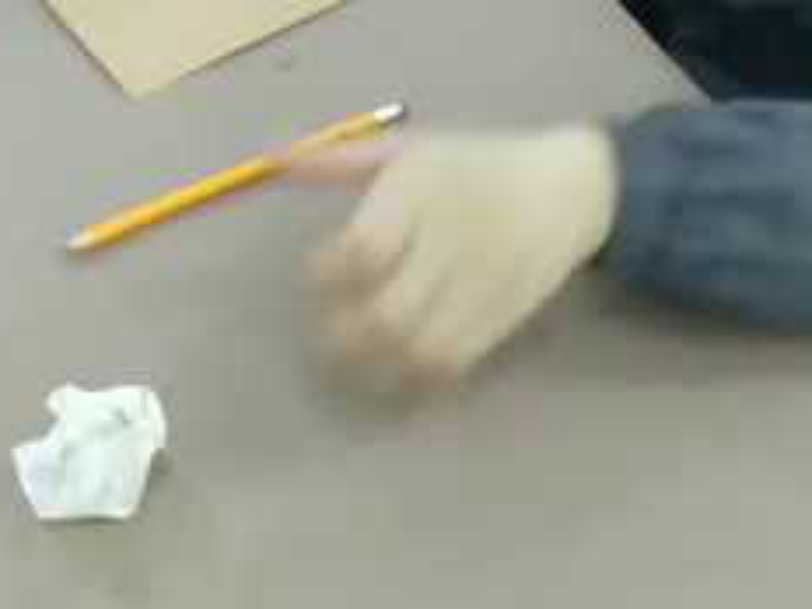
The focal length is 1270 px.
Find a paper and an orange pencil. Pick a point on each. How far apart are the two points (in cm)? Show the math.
Paper: pixel (85, 470), depth ≈ 50.4 cm
Orange pencil: pixel (232, 180), depth ≈ 58.3 cm
Offset in the image plane ≈ 14.2 cm
Depth offset = 58.3 - 50.4 = 7.9 cm
Distance = √(offset in the image plane² + depth offset²) = √(14.2² + 7.9²) = 16.2 cm
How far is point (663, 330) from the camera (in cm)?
56.5
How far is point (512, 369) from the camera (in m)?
0.549
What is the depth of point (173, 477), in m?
0.513
